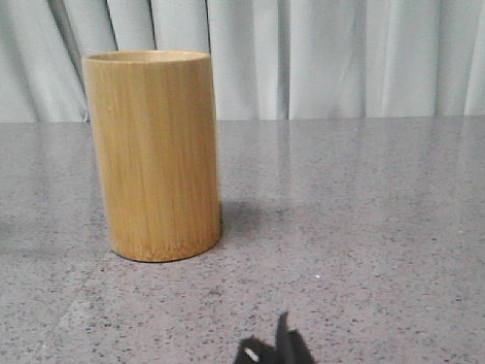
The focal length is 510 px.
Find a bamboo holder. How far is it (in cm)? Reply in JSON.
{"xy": [150, 97], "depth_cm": 30.0}
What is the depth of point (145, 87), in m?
0.297
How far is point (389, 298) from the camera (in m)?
0.299
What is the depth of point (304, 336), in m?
0.268
